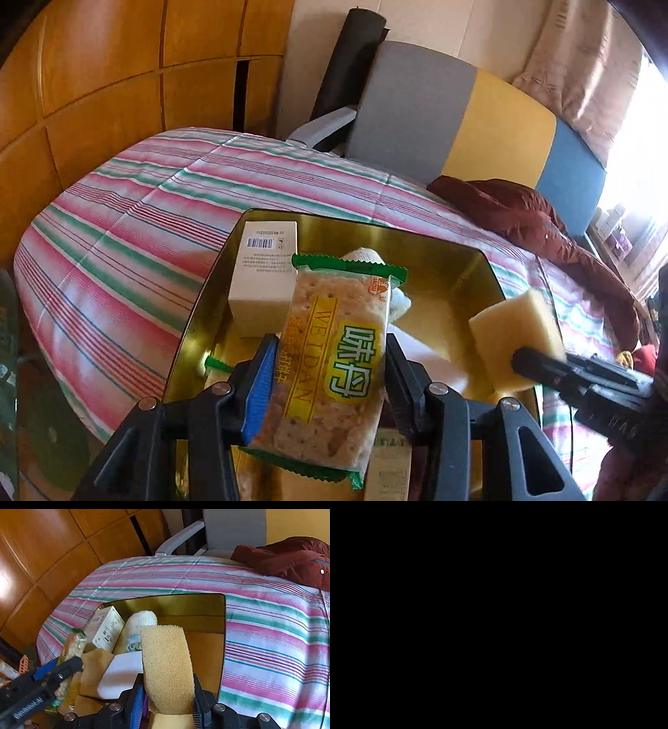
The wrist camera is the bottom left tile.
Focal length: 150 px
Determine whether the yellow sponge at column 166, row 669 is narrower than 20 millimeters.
No.
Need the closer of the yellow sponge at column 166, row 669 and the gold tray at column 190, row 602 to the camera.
The yellow sponge.
